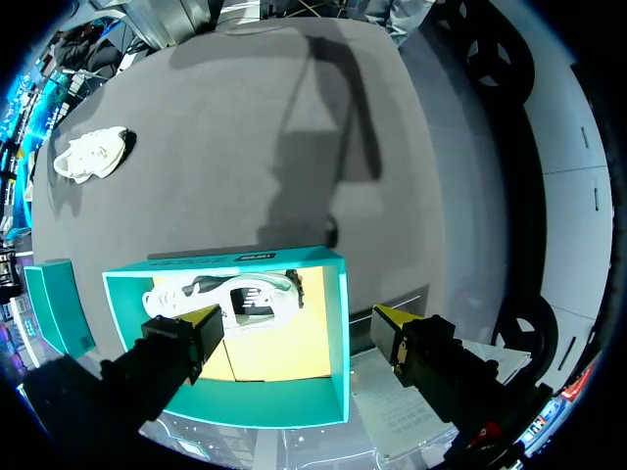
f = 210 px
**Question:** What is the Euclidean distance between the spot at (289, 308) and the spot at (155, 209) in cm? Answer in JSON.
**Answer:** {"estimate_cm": 33.2}

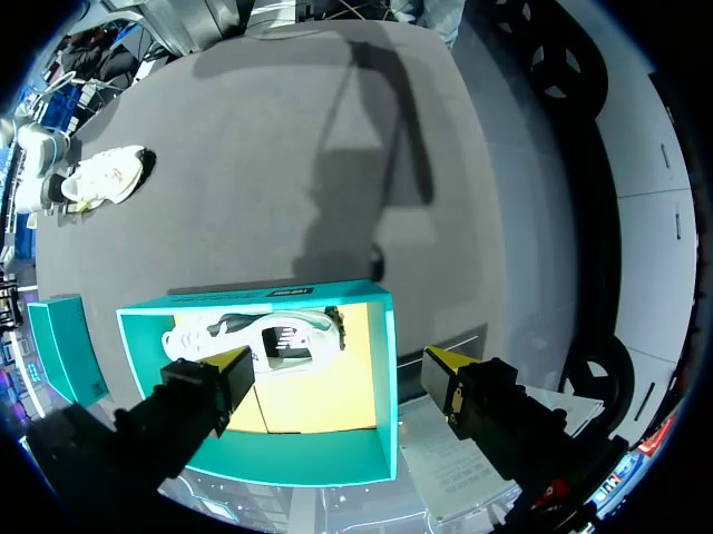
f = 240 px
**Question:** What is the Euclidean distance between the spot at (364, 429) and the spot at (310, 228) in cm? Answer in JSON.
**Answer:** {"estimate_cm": 37.9}

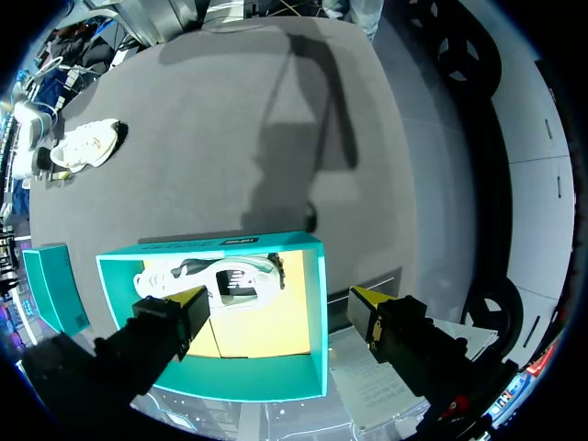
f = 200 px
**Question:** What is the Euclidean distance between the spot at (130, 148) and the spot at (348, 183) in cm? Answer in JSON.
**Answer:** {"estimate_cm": 51.0}

